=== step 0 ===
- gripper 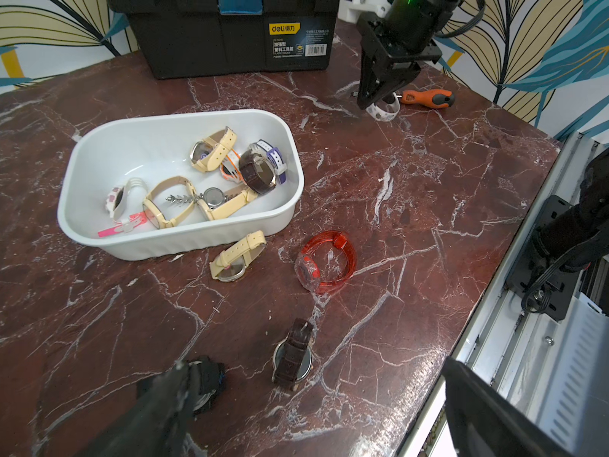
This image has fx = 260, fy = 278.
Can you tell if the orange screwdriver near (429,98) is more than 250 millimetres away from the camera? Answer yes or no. yes
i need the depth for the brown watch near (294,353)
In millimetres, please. 215 millimetres
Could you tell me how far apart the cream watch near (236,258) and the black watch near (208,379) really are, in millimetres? 110 millimetres
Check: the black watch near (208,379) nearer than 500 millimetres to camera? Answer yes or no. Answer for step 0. yes
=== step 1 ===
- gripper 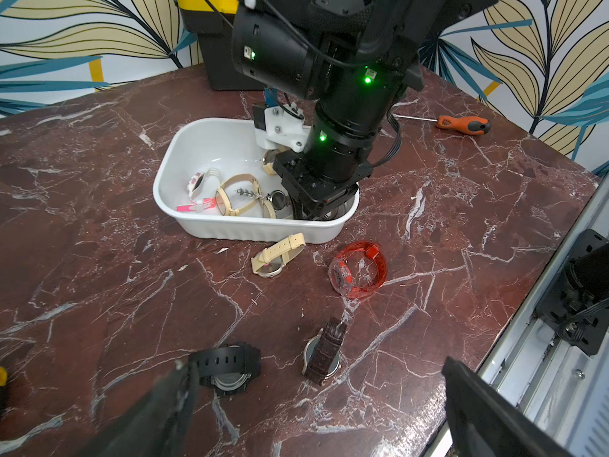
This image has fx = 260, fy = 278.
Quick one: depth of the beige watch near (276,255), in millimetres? 304 millimetres
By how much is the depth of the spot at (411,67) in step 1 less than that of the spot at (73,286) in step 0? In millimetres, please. 117 millimetres
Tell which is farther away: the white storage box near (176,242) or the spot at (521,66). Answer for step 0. the spot at (521,66)
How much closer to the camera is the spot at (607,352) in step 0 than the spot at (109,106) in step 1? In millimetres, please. 189 millimetres
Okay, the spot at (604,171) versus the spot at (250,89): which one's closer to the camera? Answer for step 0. the spot at (604,171)
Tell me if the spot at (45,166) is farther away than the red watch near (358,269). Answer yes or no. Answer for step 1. yes
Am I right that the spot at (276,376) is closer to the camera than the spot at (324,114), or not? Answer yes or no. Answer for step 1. no
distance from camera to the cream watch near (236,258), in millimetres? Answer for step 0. 283 millimetres
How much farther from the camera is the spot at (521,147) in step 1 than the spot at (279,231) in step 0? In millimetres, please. 163 millimetres
